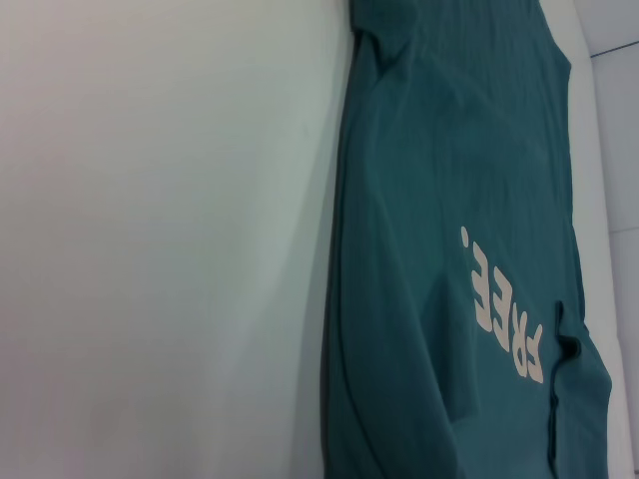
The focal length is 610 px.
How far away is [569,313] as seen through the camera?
58.4cm

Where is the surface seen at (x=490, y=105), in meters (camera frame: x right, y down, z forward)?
(0.137, -0.107, 0.471)

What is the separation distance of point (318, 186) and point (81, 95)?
107 millimetres

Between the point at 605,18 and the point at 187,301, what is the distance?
3.876 feet

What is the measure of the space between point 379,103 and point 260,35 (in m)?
0.08

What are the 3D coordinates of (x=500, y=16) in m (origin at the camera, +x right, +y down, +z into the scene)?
(0.171, -0.208, 0.561)

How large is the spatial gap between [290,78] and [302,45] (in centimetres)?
2.1

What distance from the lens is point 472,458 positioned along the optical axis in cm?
32.8

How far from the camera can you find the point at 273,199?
0.690ft

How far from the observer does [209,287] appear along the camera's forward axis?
0.18 metres

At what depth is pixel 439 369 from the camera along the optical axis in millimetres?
290

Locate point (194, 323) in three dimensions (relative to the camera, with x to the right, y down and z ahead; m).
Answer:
(-0.033, 0.022, 0.169)

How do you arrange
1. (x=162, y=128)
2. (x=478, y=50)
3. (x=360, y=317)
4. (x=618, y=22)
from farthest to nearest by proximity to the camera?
(x=618, y=22), (x=478, y=50), (x=360, y=317), (x=162, y=128)

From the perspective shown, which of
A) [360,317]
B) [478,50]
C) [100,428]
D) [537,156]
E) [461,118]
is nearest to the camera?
[100,428]

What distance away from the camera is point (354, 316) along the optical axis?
0.23m

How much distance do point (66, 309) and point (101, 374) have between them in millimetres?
17

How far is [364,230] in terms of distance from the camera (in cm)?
24.2

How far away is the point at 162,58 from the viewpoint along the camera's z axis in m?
0.17

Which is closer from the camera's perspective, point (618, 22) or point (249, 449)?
point (249, 449)

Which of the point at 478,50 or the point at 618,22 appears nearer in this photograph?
the point at 478,50

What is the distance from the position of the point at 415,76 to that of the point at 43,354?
9.56 inches

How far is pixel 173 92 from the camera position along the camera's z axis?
0.18 meters
